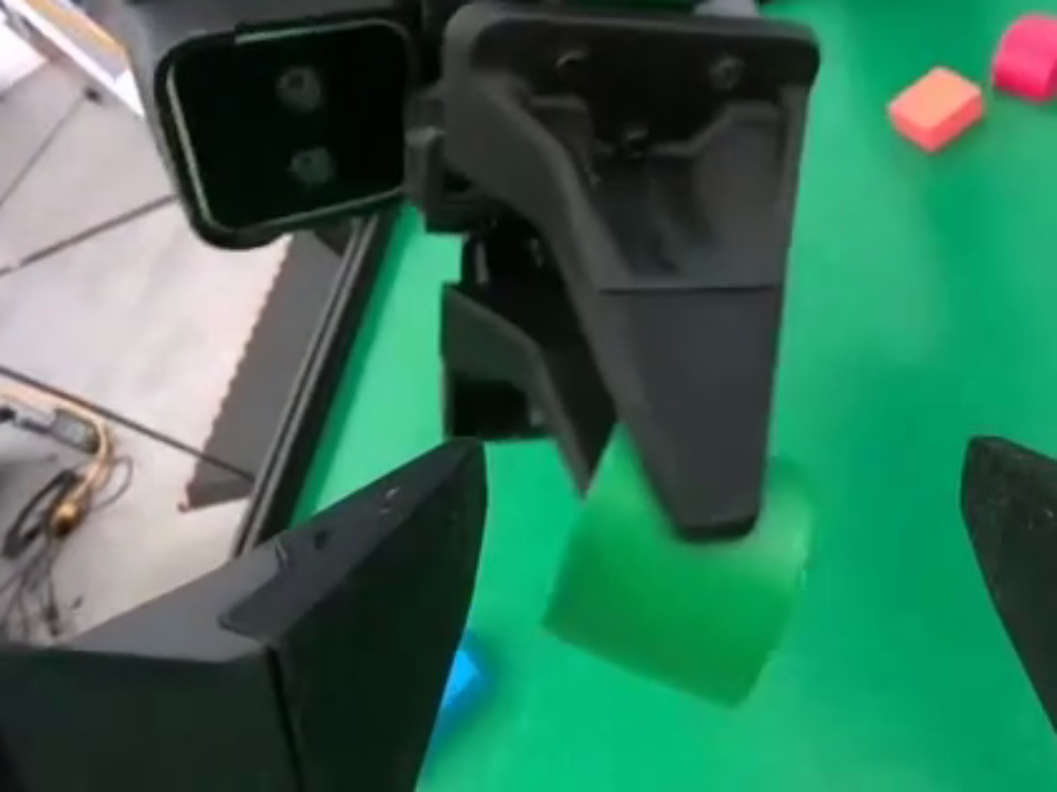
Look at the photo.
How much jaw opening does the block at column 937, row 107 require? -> 3.7 centimetres.
